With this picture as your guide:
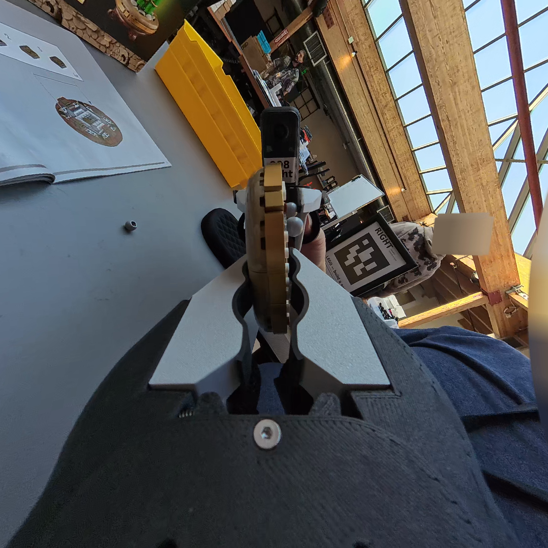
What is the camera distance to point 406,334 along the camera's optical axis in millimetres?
388

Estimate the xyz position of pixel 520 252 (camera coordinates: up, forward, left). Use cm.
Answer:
(46.2, 499.8, -536.4)

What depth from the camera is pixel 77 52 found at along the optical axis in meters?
0.278

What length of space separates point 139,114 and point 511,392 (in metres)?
0.577

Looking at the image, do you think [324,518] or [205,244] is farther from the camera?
[205,244]

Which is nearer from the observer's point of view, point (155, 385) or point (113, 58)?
point (155, 385)

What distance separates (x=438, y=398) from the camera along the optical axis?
60 millimetres

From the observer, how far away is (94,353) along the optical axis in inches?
6.30

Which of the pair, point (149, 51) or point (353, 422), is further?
point (149, 51)

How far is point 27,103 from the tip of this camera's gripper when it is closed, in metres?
0.249

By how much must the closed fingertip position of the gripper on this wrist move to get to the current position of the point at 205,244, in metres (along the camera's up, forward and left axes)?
(0.029, 0.190, 0.102)

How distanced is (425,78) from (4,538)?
510.4 cm

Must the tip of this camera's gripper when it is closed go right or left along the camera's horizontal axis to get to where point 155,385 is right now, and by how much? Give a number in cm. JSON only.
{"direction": "left", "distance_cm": 3.2}

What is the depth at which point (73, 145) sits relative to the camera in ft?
0.711

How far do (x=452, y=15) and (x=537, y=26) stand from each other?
260.7cm

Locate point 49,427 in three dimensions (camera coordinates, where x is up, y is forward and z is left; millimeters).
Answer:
(-85, 126, 123)

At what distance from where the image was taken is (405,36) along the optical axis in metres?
4.789

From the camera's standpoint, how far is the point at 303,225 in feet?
0.608

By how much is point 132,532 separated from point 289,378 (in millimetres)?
277

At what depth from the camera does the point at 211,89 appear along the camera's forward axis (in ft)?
1.497

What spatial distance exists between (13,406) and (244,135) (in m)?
0.519

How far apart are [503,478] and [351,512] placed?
243 mm

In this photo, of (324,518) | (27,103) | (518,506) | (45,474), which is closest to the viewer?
(324,518)

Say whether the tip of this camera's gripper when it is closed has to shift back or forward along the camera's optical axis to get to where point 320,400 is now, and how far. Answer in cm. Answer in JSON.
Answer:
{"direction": "back", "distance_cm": 9.3}

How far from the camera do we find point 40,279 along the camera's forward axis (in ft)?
0.497

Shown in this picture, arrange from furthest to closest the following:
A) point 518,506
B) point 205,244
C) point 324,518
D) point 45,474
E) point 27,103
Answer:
point 205,244
point 27,103
point 518,506
point 45,474
point 324,518

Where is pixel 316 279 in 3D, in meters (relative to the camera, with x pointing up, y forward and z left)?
(-0.003, 0.106, -0.019)
